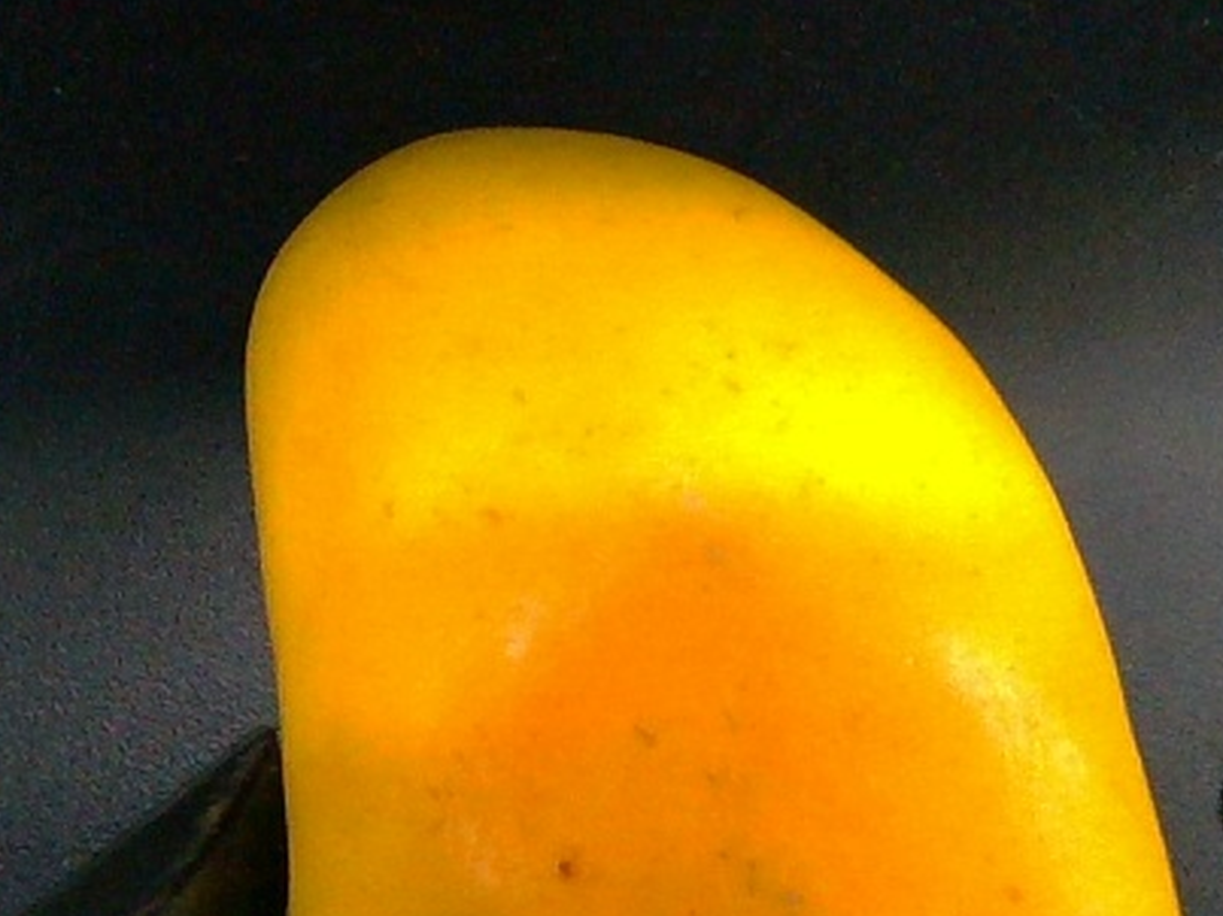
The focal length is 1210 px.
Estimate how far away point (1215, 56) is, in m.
0.13
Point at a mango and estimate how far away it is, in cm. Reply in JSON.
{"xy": [732, 859], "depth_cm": 7.0}
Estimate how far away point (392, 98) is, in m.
0.13
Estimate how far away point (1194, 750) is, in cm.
12.2
